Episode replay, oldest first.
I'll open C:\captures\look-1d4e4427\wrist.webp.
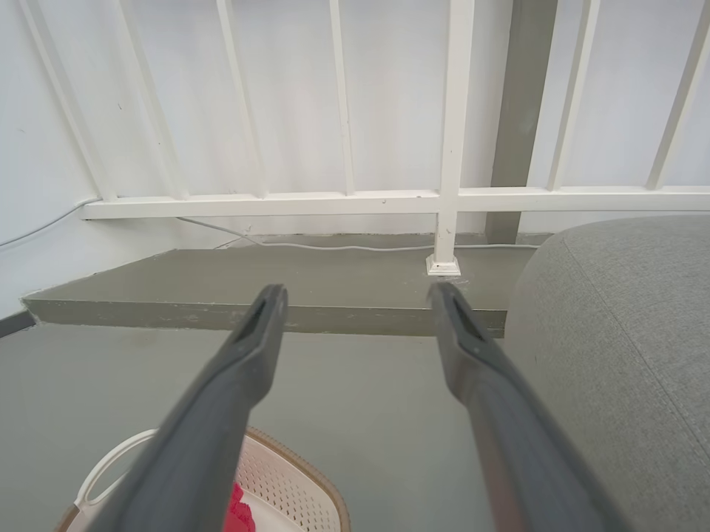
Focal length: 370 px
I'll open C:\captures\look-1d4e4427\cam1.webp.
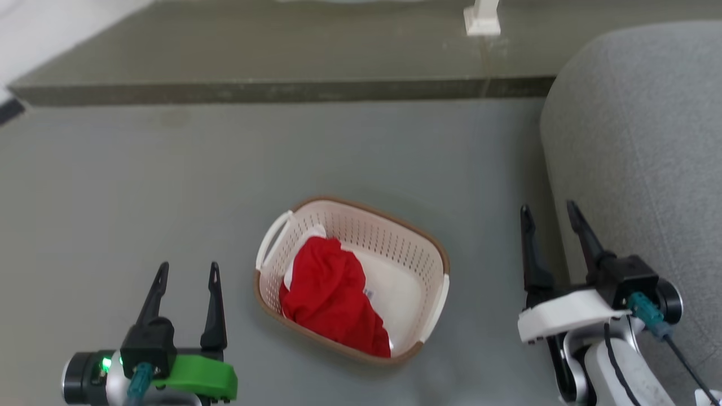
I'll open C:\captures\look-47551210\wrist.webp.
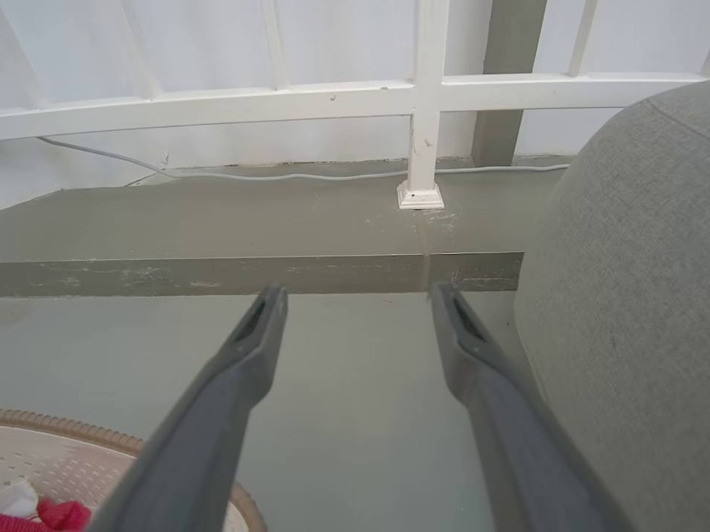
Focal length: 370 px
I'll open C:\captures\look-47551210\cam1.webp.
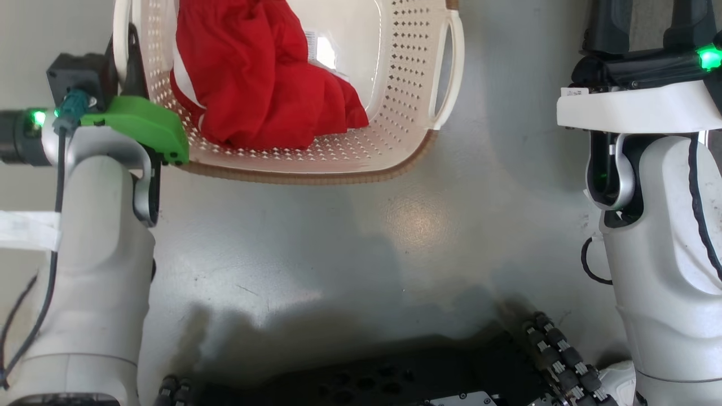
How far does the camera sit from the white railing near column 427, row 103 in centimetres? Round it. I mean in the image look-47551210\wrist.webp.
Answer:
50 centimeters
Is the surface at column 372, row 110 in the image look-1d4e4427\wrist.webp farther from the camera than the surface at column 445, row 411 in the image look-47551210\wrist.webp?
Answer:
yes
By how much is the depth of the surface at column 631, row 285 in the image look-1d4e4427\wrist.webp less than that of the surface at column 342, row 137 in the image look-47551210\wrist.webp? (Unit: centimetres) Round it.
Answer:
44 centimeters
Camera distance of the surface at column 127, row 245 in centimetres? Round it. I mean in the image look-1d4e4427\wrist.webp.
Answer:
93 centimeters
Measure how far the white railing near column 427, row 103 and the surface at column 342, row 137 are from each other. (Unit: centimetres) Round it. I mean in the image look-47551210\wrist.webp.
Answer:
31 centimeters
